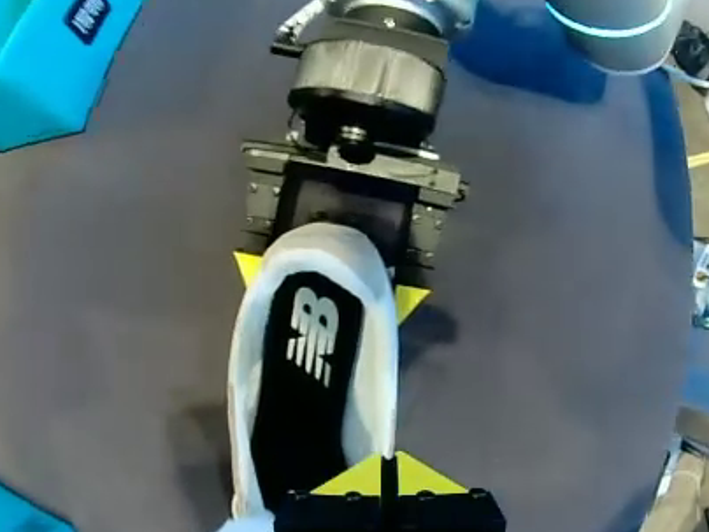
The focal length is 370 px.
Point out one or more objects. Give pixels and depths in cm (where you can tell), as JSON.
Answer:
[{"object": "black insole", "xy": [307, 394], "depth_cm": 21.8}, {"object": "shoe", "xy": [248, 408]}]

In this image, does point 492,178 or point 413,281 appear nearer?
point 413,281

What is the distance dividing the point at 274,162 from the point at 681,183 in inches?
16.22

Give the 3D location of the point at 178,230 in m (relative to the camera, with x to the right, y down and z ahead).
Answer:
(-0.140, -0.031, 0.271)

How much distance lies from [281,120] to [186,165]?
8.5cm

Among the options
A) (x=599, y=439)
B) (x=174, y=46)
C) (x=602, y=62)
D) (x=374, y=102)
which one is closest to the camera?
(x=374, y=102)

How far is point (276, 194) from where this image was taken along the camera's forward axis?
215 millimetres

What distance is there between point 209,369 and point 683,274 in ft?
1.506

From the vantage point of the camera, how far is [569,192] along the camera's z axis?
0.279 metres

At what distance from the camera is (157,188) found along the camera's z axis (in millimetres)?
275

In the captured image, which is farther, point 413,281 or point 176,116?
point 176,116

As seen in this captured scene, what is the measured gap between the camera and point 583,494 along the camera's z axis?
0.823ft

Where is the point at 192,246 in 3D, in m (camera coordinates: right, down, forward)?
(-0.126, -0.018, 0.270)

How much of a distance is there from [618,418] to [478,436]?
0.488 feet

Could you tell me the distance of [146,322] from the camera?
264 millimetres

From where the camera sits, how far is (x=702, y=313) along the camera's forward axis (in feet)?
2.107

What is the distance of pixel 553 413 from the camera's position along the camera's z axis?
10.21 inches

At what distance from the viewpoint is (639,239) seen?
27.6cm
